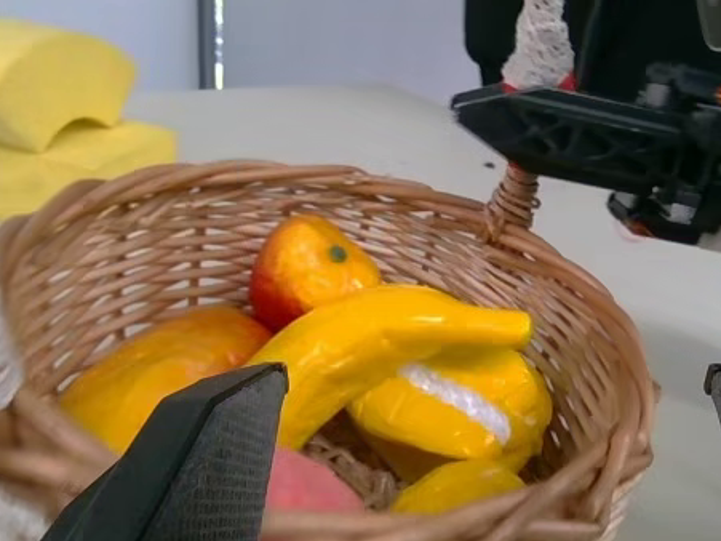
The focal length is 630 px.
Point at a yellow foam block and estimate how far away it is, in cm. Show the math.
Location: (51, 79)
Edges: (35, 151), (61, 28)
Apparent span = √((61 - 35)² + (151 - 28)²) = 126 px
Physical span ≈ 7.6 cm
Depth = focal length × physical span / apparent span = 630 × 7.6 / 126 = 38.0 cm
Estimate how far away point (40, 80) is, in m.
0.363
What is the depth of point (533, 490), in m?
0.135
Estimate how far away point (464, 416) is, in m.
0.224
